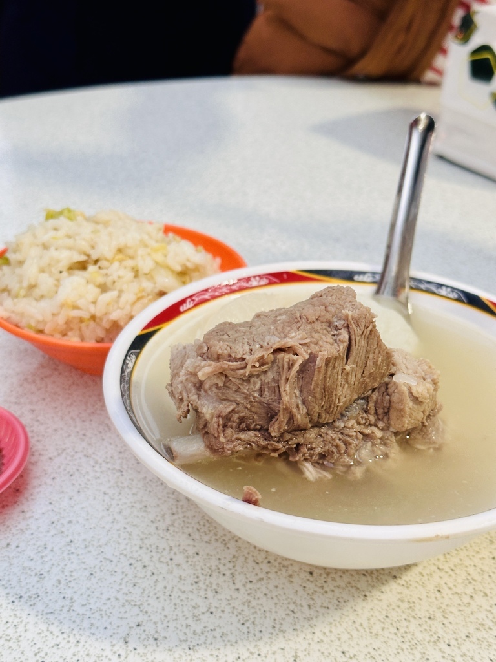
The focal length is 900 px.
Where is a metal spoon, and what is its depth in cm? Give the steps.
Pixel: (406, 216)
Endpoints: (392, 305), (423, 112)
Apparent size = sqrt((423 - 392)**2 + (305 - 112)**2) = 195 px
True size ~ 8.0 cm
Depth = focal length * true size / apparent size = 900 * 8.0 / 195 = 36.9 cm
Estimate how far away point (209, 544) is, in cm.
30.6
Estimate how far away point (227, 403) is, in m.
0.290
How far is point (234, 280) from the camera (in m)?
0.368
